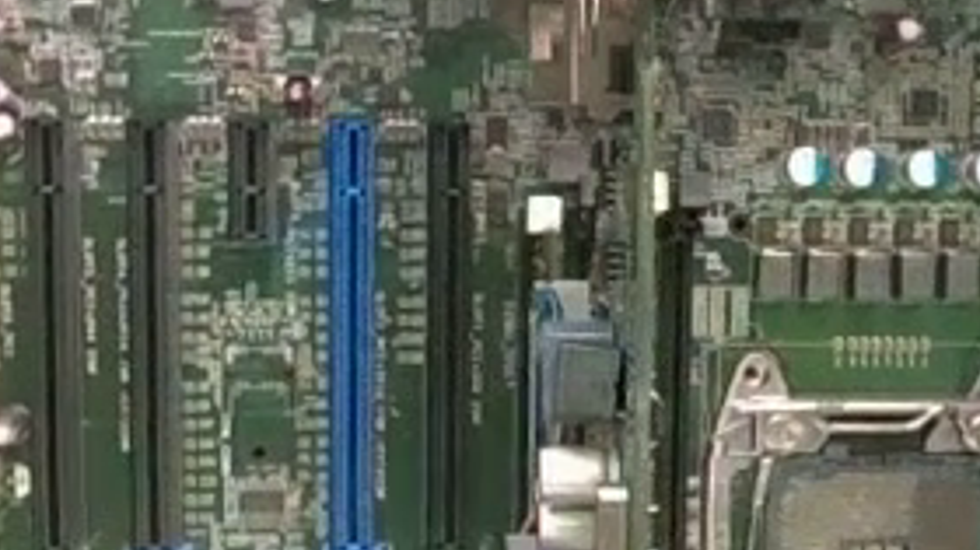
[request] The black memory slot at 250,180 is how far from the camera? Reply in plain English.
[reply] Looks like 0.281 m.
